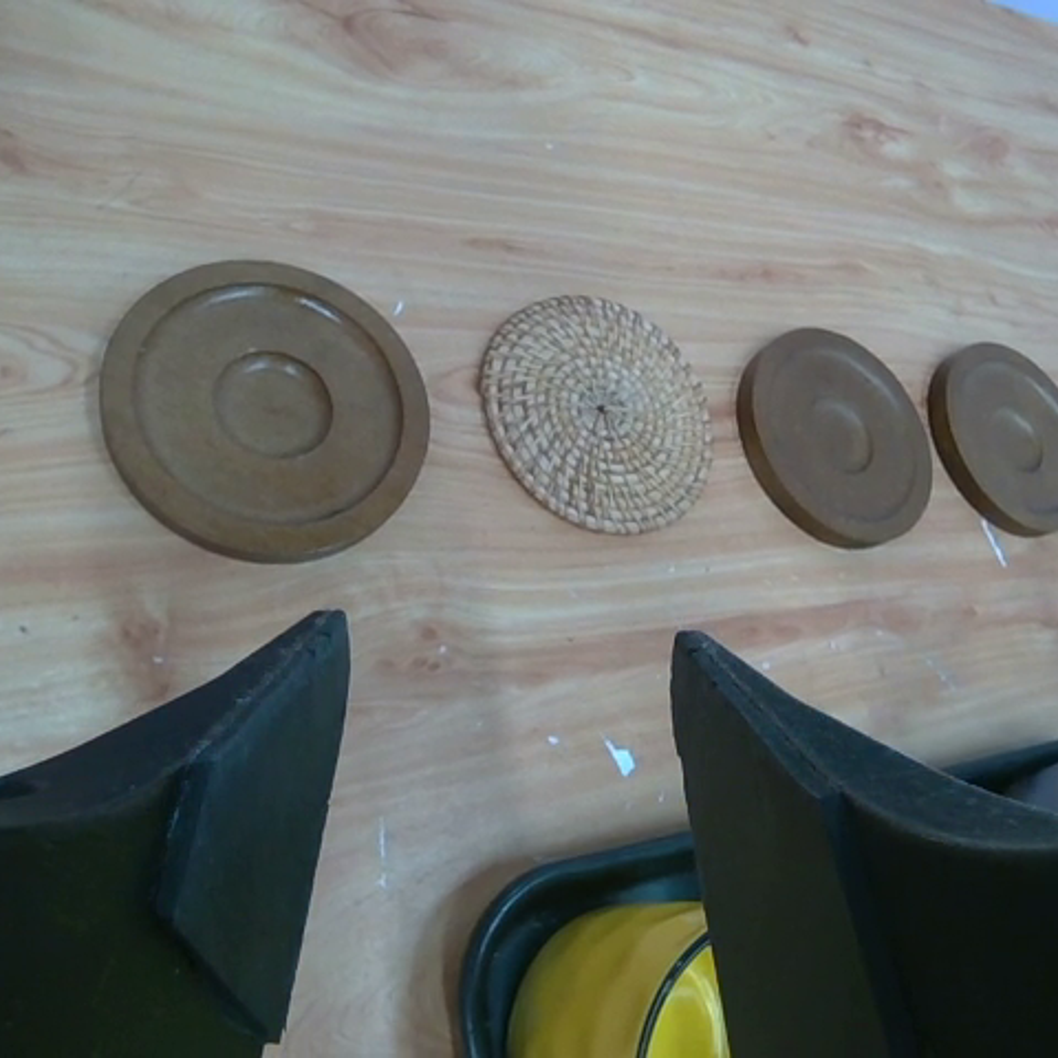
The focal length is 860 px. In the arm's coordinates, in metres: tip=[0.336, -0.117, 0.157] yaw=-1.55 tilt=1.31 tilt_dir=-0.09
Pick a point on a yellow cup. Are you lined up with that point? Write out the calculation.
Yellow cup: at (622, 986)
Spot straight below the gripper: (333, 759)
Offset right in the image: about 0.066 m
Offset up in the image: about -0.059 m
Image right, in the arm's axes = (cos(yaw), sin(yaw)) = (cos(-1.55), sin(-1.55)) = (0.021, -1.000)
Image up, in the arm's axes = (-sin(yaw), cos(yaw)) = (1.000, 0.021)
Move = offset right * image right + offset up * image up = 0.066 * (0.021, -1.000) + (-0.059) * (1.000, 0.021) = (-0.058, -0.067) m
Goal = tip + move = (0.336, -0.117) + (-0.058, -0.067) = (0.278, -0.184) m
Distance to move = sqrt((-0.058)^2 + (-0.067)^2) = 0.089 m
Lined up (within 0.02 m)? 0.089 >= 0.02, so no
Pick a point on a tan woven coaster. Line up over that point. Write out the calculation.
Tan woven coaster: at (594, 402)
Spot straight below the gripper: (333, 759)
Offset right in the image: about 0.089 m
Offset up in the image: about 0.149 m
Image right, in the arm's axes = (cos(yaw), sin(yaw)) = (cos(-1.55), sin(-1.55)) = (0.021, -1.000)
Image up, in the arm's axes = (-sin(yaw), cos(yaw)) = (1.000, 0.021)
Move = offset right * image right + offset up * image up = 0.089 * (0.021, -1.000) + 0.149 * (1.000, 0.021) = (0.151, -0.086) m
Goal = tip + move = (0.336, -0.117) + (0.151, -0.086) = (0.487, -0.203) m
Distance to move = sqrt(0.151^2 + (-0.086)^2) = 0.174 m
Already lined up (within 0.02 m)? 0.174 >= 0.02, so no
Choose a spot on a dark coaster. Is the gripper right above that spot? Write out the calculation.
Dark coaster: at (829, 424)
Spot straight below the gripper: (333, 759)
Offset right in the image: about 0.214 m
Offset up in the image: about 0.170 m
Image right, in the arm's axes = (cos(yaw), sin(yaw)) = (cos(-1.55), sin(-1.55)) = (0.021, -1.000)
Image up, in the arm's axes = (-sin(yaw), cos(yaw)) = (1.000, 0.021)
Move = offset right * image right + offset up * image up = 0.214 * (0.021, -1.000) + 0.170 * (1.000, 0.021) = (0.174, -0.210) m
Goal = tip + move = (0.336, -0.117) + (0.174, -0.210) = (0.510, -0.327) m
Distance to move = sqrt(0.174^2 + (-0.210)^2) = 0.273 m
Lined up (within 0.02 m)? 0.273 >= 0.02, so no
